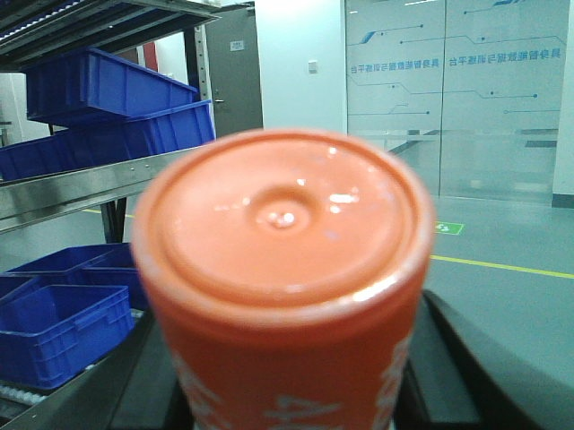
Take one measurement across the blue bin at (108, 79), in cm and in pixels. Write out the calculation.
True size ≈ 18.2 cm
Endpoints: (104, 52), (115, 119)
Size in pixels = √((115 − 104)² + (119 − 52)²) = 68 px
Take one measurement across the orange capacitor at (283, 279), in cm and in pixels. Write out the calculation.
True size ≈ 4.4 cm
Endpoints: (143, 279), (422, 279)
Size in pixels = 422 − 143 = 279 px
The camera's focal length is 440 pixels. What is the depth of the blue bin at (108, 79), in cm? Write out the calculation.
Distance = focal length × true size / size in pixels = 440 × 18.2 / 68 = 117.8 cm
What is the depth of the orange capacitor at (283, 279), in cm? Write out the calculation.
Distance = focal length × true size / size in pixels = 440 × 4.4 / 279 = 6.9 cm
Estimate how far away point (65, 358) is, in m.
1.140
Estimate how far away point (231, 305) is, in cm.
6.4
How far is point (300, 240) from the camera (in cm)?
7.2
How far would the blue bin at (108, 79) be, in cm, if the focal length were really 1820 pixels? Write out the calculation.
Distance = focal length × true size / size in pixels = 1820 × 18.2 / 68 = 487.1 cm
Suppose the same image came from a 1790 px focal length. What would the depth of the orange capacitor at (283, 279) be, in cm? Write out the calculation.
Distance = focal length × true size / size in pixels = 1790 × 4.4 / 279 = 28.2 cm
